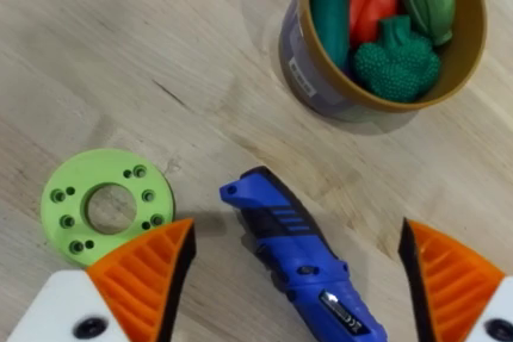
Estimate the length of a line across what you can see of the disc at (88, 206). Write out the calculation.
Real span ≈ 8.5 cm
Edge pixels: (44, 230), (157, 170)
Apparent span = √((157 - 44)² + (230 - 170)²) = 128 px
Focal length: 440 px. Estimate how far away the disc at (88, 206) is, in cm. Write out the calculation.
Depth = focal length × real span / apparent span = 440 × 8.5 / 128 = 29.2 cm
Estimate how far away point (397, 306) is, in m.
0.379
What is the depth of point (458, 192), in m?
0.400
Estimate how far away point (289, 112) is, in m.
0.363
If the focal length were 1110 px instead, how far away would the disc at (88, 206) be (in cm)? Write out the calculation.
Depth = focal length × real span / apparent span = 1110 × 8.5 / 128 = 73.7 cm
